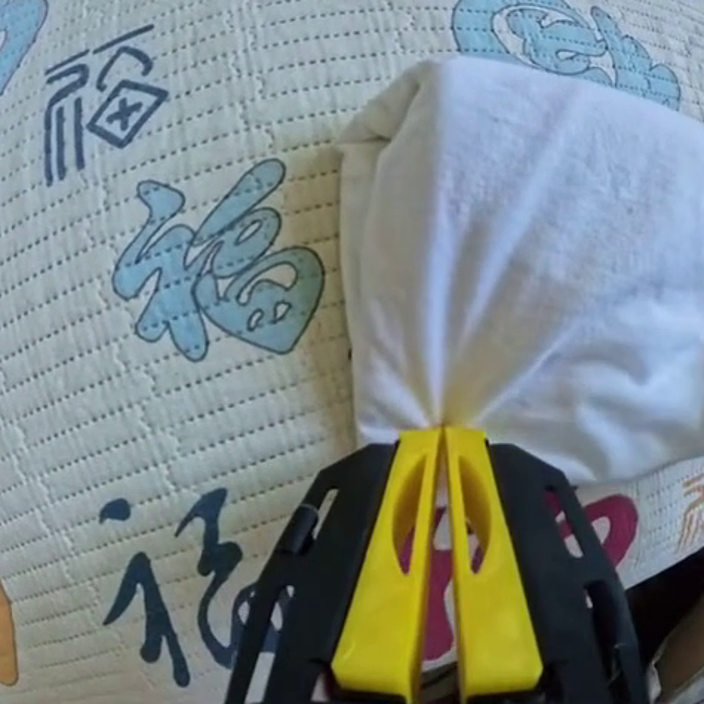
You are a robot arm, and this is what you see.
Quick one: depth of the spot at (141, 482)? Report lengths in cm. 19.8 centimeters
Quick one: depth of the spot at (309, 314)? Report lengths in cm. 20.4 centimeters
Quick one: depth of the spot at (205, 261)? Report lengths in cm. 19.6 centimeters
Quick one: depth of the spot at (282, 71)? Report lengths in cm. 19.3 centimeters
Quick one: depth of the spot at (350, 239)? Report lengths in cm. 19.1 centimeters
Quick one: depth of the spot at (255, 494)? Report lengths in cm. 20.6 centimeters
